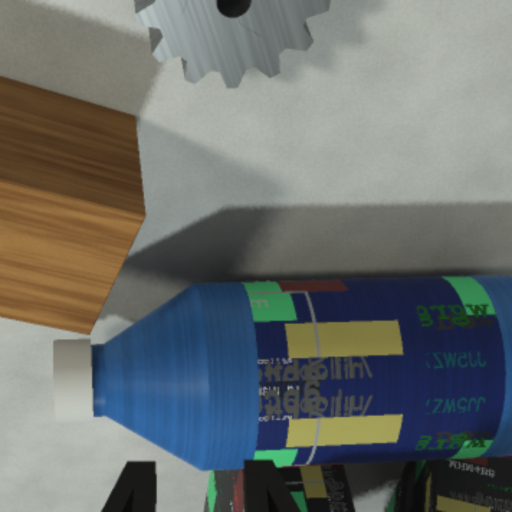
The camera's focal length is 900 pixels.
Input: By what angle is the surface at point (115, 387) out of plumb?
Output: 41°
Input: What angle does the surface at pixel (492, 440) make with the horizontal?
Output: 3°
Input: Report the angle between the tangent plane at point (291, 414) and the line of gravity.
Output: 64°
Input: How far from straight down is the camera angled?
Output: 43°
